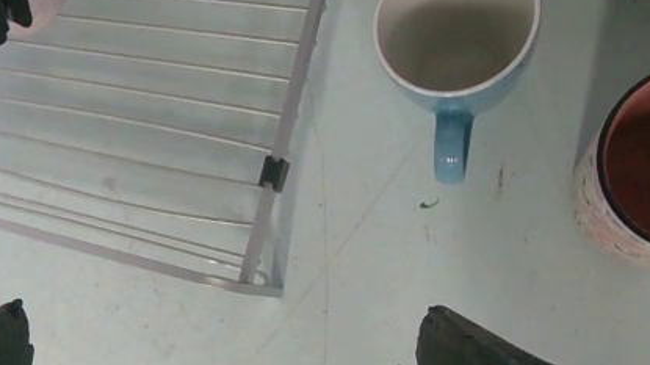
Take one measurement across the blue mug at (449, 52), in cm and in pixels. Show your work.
Real size ≈ 8.0 cm
Edge pixels: (375, 12), (509, 84)
Apparent size = √((509 - 375)² + (84 - 12)²) = 152 px
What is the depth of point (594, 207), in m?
0.333
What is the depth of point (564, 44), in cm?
41.7
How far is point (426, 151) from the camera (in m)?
0.443
